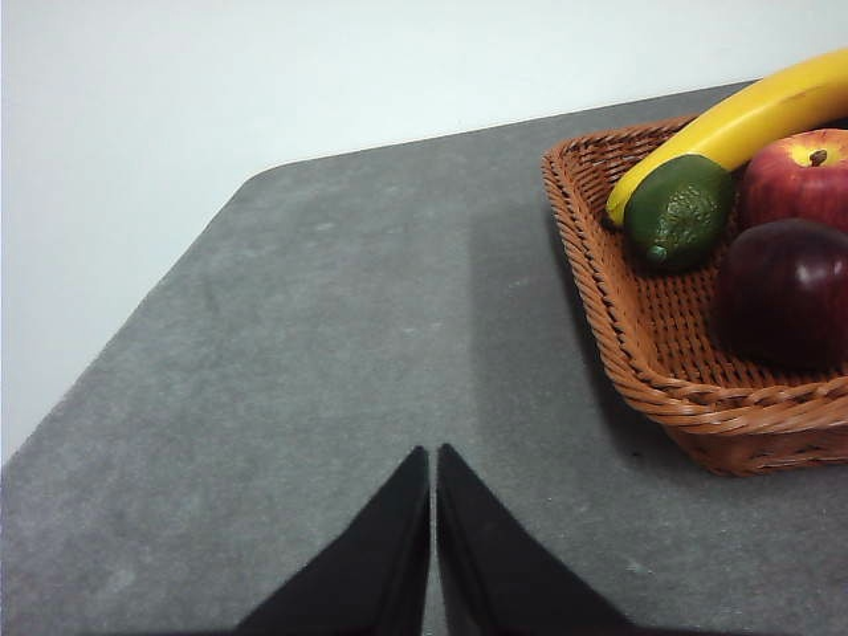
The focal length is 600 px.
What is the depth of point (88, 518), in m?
0.295
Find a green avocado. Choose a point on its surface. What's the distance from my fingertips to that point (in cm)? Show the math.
Where the fingertips would meet: pixel (438, 463), depth ≈ 12.3 cm
Green avocado: pixel (680, 208), depth ≈ 32.7 cm
Forward = object depth - fingertip depth = 32.7 - 12.3 = 20.4 cm
Right of the fingertips ≈ 13.2 cm
Down from the fingertips ≈ -8.9 cm
Straight-line distance = √(forward² + right² + down²) = √(20.4² + 13.2² + (-8.9)²) = 25.9 cm
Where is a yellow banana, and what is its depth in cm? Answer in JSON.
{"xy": [741, 126], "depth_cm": 37.0}
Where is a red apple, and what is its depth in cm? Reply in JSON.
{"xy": [799, 179], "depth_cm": 29.3}
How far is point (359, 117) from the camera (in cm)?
69.1
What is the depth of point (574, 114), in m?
0.686
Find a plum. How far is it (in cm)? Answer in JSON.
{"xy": [783, 290], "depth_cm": 24.7}
